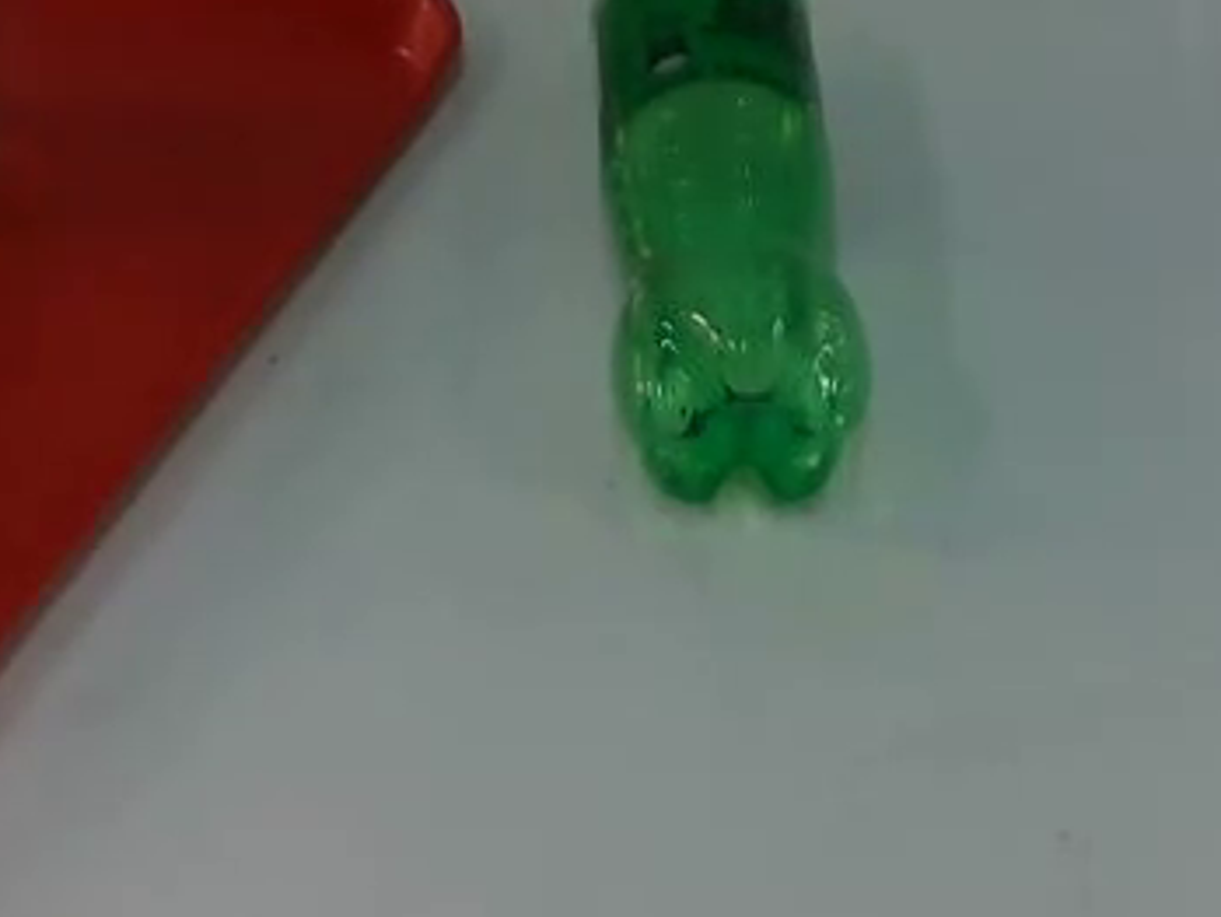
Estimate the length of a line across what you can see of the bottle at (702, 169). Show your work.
Physical size: about 5.5 cm
Edge pixels: (607, 176), (827, 162)
Size in pixels = sqrt((827 - 607)^2 + (176 - 162)^2) = 220 px
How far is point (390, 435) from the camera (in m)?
0.534
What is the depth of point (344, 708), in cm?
47.9
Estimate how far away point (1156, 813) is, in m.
0.450
